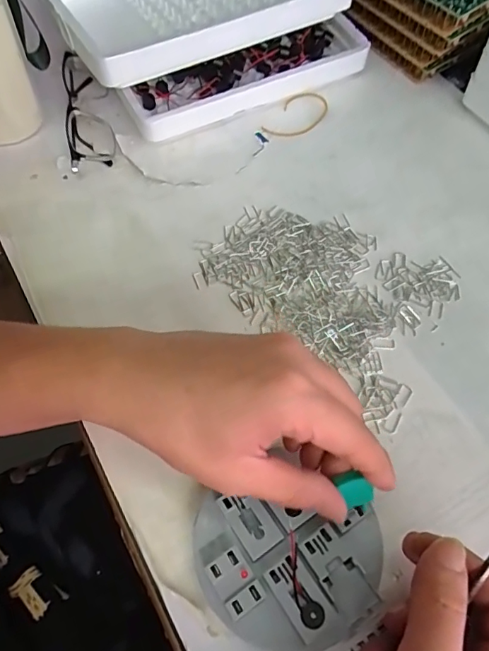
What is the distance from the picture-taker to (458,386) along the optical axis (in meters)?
0.329

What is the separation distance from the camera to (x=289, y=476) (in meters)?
0.232

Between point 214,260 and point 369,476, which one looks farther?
point 214,260

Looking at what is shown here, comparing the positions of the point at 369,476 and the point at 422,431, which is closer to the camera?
the point at 369,476

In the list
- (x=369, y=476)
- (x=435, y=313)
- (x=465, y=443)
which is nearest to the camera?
(x=369, y=476)

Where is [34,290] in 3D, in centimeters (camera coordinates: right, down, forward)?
(-16.2, -2.7, 37.2)

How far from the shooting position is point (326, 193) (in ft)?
1.351

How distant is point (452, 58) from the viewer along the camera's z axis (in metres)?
0.479

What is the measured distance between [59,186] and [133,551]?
30.1 centimetres

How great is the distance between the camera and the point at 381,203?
1.322 ft

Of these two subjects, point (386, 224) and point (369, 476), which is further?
point (386, 224)

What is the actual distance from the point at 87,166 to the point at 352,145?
0.774ft

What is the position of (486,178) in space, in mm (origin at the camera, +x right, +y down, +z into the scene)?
(207, -125, 412)

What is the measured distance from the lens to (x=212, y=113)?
1.432 ft

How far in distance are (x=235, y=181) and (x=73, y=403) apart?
25.8 cm

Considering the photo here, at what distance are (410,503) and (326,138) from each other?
1.049 feet

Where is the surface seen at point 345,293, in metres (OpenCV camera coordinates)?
(0.075, -0.024, 0.362)

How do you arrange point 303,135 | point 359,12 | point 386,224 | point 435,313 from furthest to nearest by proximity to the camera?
point 359,12 > point 303,135 > point 386,224 > point 435,313

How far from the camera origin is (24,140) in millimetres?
440

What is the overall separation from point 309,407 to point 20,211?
318 mm

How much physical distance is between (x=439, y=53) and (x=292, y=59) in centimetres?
13.5

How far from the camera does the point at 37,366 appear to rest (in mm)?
243

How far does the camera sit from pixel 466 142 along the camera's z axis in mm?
437
